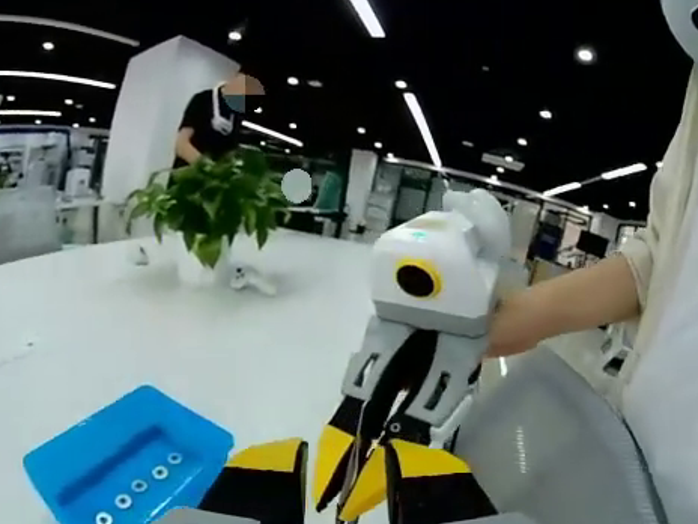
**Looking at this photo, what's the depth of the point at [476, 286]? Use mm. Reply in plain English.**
From where the picture was taken, the point at [476, 286] is about 163 millimeters away.

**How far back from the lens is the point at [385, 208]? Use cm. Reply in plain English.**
The estimated depth of the point at [385, 208] from the camera is 547.3 centimeters.

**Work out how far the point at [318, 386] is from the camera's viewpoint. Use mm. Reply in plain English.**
The point at [318, 386] lies at roughly 419 millimeters from the camera.

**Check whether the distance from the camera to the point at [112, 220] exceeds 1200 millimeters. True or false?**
true

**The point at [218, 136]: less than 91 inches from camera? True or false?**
true

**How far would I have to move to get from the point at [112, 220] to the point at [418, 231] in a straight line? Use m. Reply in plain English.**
A string stretched from the point at [112, 220] to the point at [418, 231] would measure 3.343 meters.

